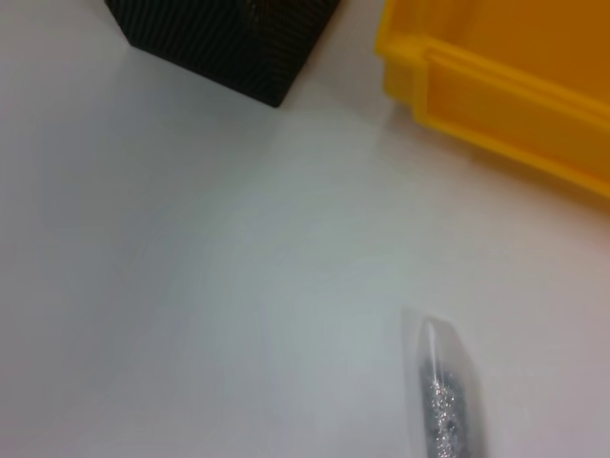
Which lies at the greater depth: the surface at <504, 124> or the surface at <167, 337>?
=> My answer is the surface at <167, 337>.
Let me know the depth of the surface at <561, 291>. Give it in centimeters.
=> Roughly 20.4cm.
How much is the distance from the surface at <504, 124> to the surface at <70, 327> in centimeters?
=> approx 16.5cm
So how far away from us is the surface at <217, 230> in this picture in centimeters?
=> 21.9cm.
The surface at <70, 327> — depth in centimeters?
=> Close to 21.1cm.
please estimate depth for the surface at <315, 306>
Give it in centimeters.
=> About 20.8cm.
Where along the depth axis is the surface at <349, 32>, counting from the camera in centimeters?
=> The camera is 24.1cm from the surface at <349, 32>.
